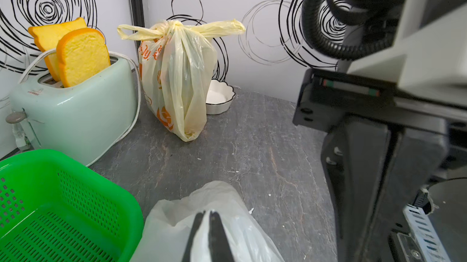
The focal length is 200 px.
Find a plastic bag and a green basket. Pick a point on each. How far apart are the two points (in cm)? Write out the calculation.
Plastic bag: at (178, 56), depth ~ 42.9 cm
Green basket: at (38, 223), depth ~ 33.4 cm
Offset in the image plane ~ 35.4 cm
Depth offset = 42.9 - 33.4 = 9.5 cm
Total distance = sqrt(offset in the image plane**2 + depth offset**2) = sqrt(35.4**2 + 9.5**2) = 36.7 cm
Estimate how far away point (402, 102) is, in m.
0.117
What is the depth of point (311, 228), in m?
0.361
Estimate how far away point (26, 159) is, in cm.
32.4
